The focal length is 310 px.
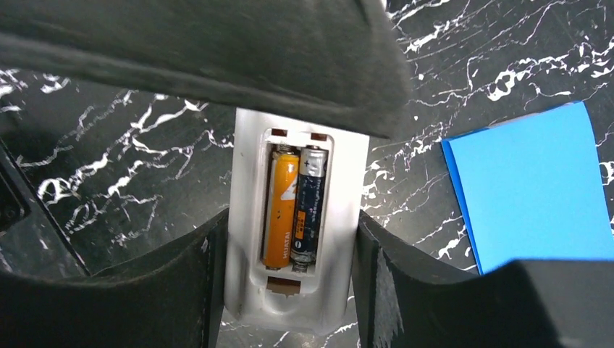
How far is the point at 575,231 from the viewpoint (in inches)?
13.97

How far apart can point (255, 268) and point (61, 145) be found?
36.4 centimetres

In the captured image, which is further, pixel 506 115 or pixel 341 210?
pixel 506 115

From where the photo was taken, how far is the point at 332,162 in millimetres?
111

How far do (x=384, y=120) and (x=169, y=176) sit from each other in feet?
1.13

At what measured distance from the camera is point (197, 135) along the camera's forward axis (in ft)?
1.18

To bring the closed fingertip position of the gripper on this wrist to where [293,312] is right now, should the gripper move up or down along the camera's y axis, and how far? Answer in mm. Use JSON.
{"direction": "down", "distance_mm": 34}

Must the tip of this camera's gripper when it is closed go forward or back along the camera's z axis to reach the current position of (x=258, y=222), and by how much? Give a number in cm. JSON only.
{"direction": "back", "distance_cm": 3.3}

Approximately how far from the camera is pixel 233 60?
5.0 cm

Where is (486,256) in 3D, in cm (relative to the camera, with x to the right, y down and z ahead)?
(20.4, 9.0, 35.4)

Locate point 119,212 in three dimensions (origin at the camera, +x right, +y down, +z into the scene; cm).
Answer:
(-21.6, 4.0, 35.8)

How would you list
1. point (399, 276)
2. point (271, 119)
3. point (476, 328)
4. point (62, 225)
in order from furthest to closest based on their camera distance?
1. point (62, 225)
2. point (271, 119)
3. point (399, 276)
4. point (476, 328)

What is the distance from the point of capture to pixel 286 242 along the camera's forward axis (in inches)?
4.60

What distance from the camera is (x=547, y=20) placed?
36.9cm

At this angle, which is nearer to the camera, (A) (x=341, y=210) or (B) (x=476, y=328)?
(B) (x=476, y=328)

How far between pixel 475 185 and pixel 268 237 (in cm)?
30.6

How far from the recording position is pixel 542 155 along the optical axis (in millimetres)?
349

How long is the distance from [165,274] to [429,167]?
340 mm

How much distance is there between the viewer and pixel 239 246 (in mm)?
117

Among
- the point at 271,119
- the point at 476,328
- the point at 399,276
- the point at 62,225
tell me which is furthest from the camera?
the point at 62,225

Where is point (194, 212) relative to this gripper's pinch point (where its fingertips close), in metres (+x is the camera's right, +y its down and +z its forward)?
(-0.122, 0.023, 0.210)

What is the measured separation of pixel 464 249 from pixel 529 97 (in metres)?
0.20

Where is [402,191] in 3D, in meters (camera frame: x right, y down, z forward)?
(0.109, 0.017, 0.363)

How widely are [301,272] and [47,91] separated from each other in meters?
0.41

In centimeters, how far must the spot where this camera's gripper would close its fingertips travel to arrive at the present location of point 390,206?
23.7

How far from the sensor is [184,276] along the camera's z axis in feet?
0.28

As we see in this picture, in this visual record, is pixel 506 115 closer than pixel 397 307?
No
